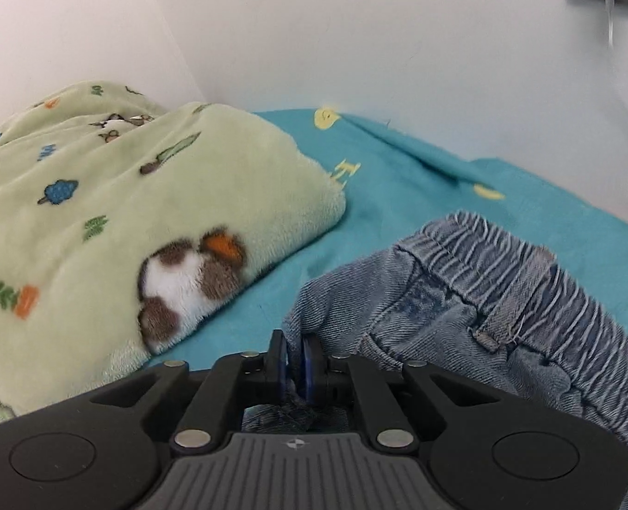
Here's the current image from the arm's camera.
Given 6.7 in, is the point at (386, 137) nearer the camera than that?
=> no
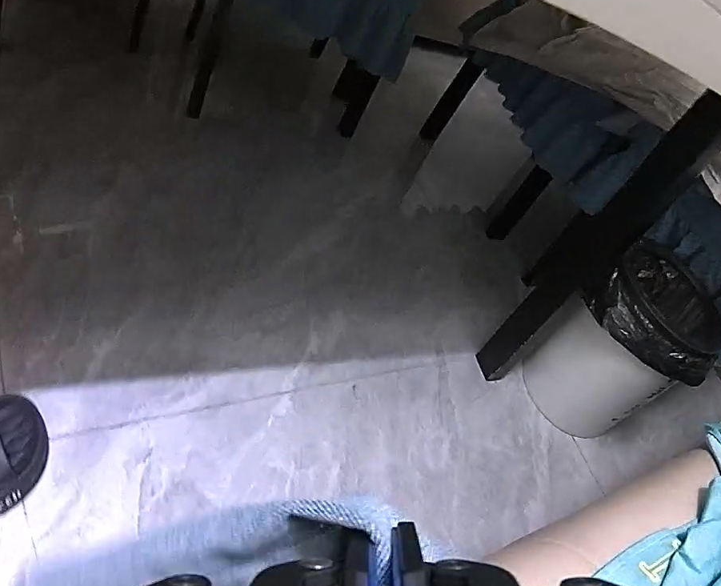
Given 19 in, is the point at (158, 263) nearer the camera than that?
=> no
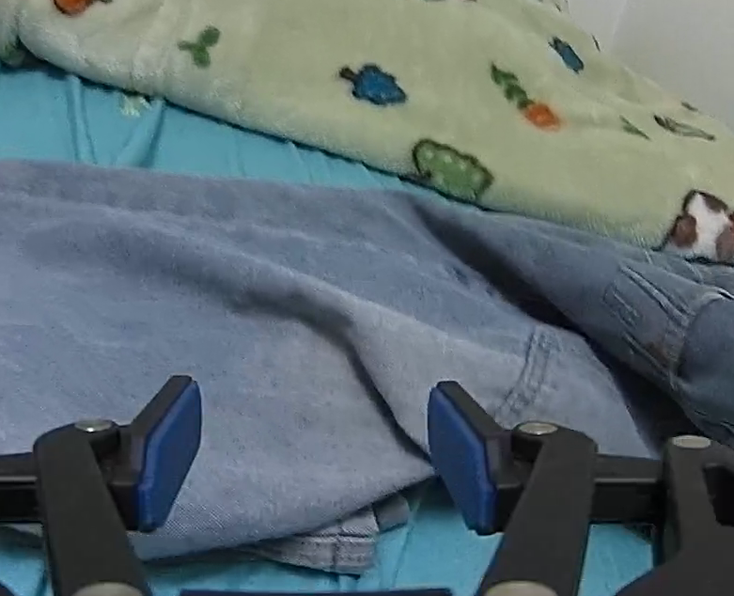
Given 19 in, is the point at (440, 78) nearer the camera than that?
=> no
